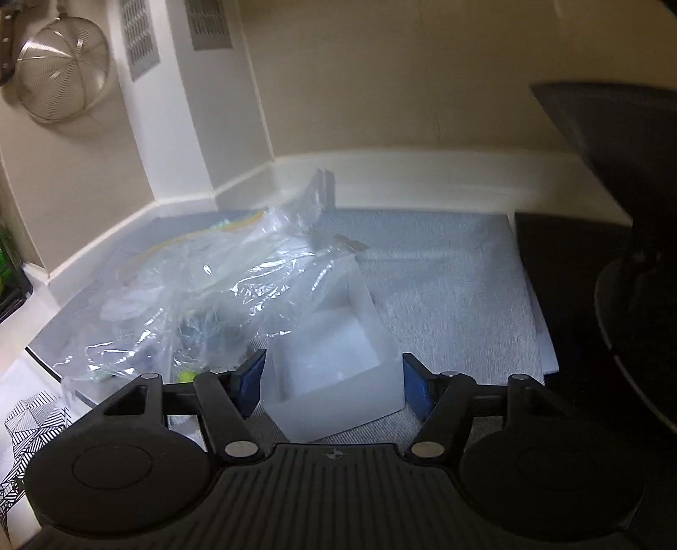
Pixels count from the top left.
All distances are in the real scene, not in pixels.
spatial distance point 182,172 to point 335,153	0.23 meters
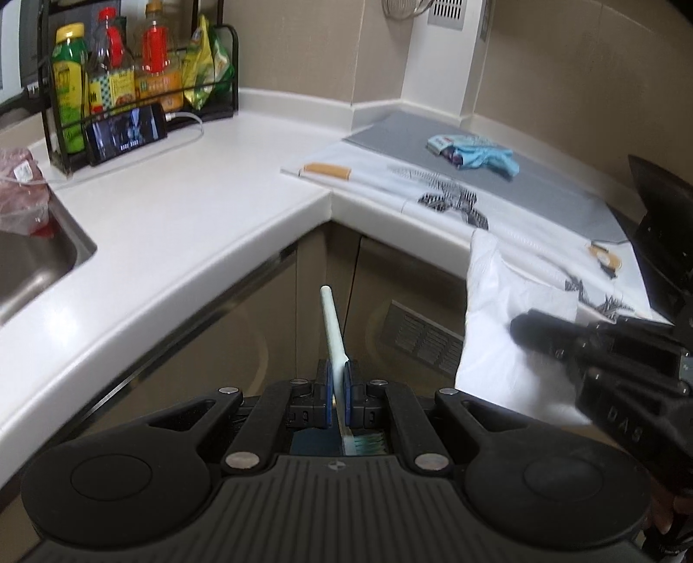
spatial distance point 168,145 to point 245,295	0.35 meters
